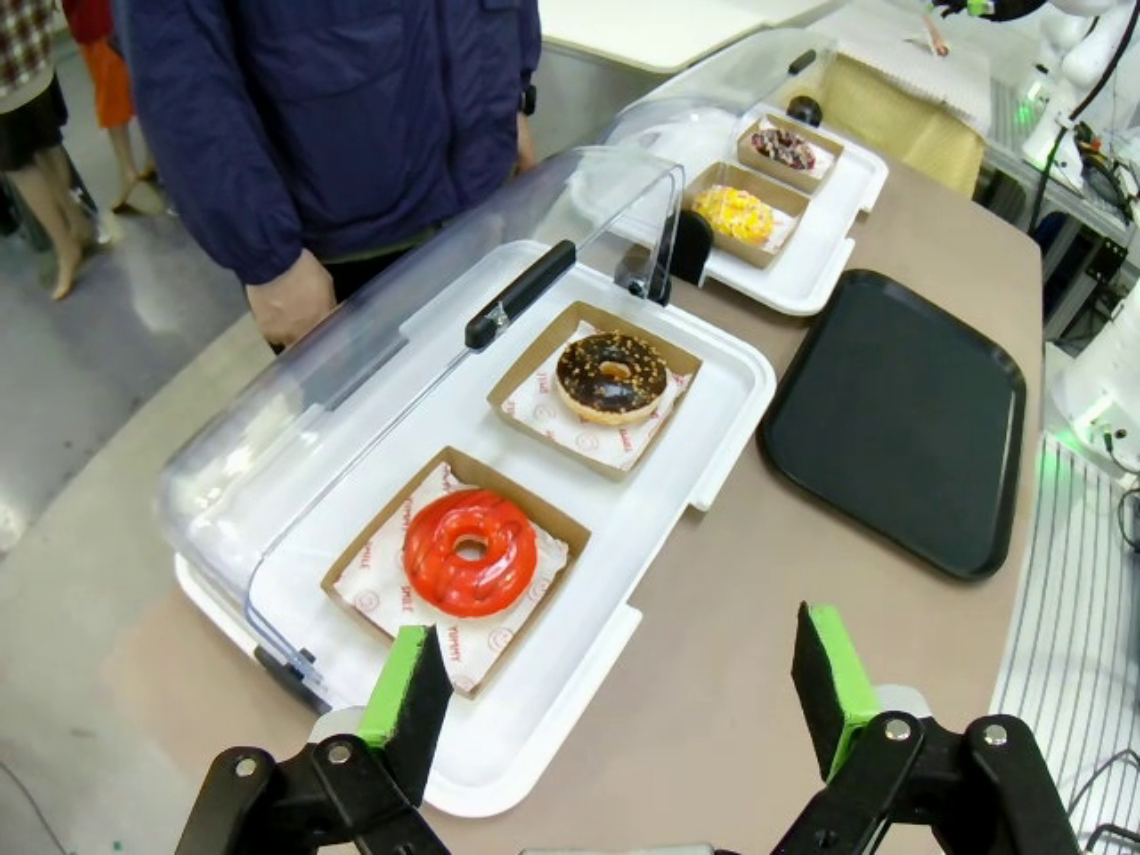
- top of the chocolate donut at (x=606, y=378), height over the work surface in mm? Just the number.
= 34
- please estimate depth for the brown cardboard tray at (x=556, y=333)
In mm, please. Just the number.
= 565
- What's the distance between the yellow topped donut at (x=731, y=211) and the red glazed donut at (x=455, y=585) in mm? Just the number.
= 519
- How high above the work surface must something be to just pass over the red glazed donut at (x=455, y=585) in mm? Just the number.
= 45
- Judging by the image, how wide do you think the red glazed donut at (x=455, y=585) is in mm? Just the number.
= 89
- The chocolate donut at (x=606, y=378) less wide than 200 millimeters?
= Yes.
